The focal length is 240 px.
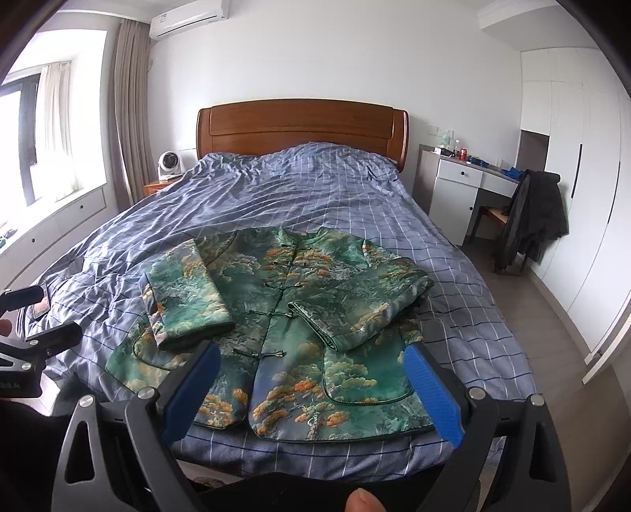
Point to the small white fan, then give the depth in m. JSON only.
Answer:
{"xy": [170, 162], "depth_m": 1.890}

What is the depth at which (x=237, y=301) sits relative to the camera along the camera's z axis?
454 millimetres

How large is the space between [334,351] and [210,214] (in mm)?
778

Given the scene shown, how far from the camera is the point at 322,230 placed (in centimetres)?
72.3

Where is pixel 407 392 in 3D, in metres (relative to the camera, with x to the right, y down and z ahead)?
(0.135, 0.170, 0.290)

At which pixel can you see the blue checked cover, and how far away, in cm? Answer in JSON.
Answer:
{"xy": [316, 188], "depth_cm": 126.3}

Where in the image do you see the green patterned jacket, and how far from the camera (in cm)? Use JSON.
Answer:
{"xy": [300, 327], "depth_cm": 39.4}

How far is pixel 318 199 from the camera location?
1091mm

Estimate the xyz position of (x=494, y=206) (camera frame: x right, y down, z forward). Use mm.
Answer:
(1733, -614, 1731)

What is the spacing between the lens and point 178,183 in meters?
1.315

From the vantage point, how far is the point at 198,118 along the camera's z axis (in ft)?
5.503

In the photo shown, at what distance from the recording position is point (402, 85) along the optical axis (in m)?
1.498

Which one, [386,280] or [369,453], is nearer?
[369,453]

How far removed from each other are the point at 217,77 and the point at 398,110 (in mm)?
1640

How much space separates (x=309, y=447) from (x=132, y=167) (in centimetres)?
263.8

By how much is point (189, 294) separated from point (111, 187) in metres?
2.284

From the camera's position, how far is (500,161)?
5.557 feet

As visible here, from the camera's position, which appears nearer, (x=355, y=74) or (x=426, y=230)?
(x=426, y=230)

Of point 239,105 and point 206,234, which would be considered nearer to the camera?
point 206,234

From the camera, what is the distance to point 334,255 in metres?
0.619

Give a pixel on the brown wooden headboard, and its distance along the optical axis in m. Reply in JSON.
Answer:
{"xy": [302, 127], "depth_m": 1.717}

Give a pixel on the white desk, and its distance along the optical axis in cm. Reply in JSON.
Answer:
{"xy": [458, 184], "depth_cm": 152.6}
